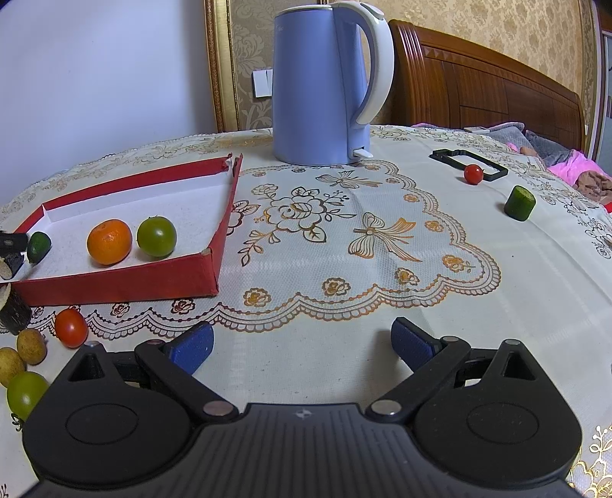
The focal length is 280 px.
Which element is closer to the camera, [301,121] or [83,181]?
[301,121]

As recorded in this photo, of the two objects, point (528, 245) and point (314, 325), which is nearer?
point (314, 325)

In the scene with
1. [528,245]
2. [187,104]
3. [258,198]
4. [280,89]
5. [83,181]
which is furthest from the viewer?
[187,104]

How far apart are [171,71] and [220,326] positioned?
3.045 ft

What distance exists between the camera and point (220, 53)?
66.3cm

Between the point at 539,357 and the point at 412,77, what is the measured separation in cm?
98.8

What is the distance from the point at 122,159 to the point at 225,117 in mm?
372

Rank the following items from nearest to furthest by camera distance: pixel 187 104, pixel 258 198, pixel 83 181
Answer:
pixel 258 198 → pixel 83 181 → pixel 187 104

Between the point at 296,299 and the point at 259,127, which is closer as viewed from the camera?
the point at 296,299

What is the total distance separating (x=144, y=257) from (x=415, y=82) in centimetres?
99.5

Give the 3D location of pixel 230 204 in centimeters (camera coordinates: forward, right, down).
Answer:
(21.7, -5.6, -3.9)

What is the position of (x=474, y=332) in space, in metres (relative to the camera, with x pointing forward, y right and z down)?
(0.148, 0.105, 0.047)

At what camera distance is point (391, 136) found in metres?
0.51

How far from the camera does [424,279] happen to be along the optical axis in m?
0.19

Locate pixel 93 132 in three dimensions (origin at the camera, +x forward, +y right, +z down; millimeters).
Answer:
(734, -730, -427)

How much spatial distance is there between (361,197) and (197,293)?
0.19 metres

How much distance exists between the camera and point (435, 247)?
0.22 m

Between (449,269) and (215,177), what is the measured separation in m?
0.26

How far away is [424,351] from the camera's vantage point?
9.7 centimetres

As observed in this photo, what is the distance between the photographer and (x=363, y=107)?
0.32 m

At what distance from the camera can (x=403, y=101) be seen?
2.811 ft

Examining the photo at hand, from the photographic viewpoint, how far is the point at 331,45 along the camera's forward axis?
0.29 meters

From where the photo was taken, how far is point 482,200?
0.28 m
